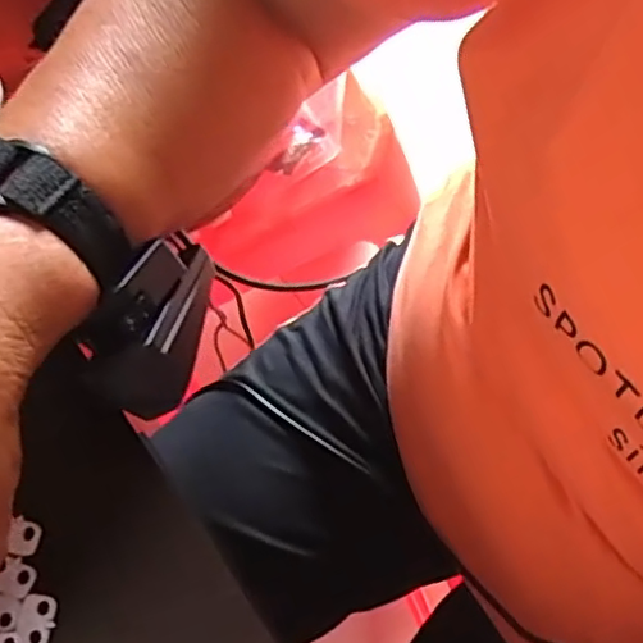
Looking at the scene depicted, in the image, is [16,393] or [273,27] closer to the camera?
[16,393]

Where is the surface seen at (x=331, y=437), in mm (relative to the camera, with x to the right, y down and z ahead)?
(6, 65, 413)

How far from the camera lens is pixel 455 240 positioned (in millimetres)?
347

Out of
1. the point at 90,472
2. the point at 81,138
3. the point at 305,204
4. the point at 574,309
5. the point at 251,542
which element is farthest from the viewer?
the point at 305,204

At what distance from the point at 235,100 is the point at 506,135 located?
11.9 centimetres

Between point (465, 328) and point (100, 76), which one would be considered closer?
point (100, 76)

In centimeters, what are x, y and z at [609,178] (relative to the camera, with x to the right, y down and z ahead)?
(7.2, -3.5, 18.8)

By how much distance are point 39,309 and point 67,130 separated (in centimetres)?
6.4

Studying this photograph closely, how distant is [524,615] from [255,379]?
0.20m

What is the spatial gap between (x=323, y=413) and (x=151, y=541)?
0.12 metres

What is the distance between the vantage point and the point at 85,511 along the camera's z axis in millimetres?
336

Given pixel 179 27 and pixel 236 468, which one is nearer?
pixel 179 27

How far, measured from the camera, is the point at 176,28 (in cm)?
28.1

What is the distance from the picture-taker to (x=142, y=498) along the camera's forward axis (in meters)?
0.35

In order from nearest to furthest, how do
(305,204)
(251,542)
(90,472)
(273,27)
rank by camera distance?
(273,27) < (90,472) < (251,542) < (305,204)

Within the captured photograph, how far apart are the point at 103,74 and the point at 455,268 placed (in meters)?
0.16

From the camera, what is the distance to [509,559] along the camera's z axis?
0.31m

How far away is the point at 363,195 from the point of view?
0.67 metres

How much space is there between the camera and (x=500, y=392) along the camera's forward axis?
28.8 cm

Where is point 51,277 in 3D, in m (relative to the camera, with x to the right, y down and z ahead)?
(-0.081, -0.012, 0.238)

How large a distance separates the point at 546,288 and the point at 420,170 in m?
0.45

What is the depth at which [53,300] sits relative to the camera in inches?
9.39

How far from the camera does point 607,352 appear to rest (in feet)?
0.68
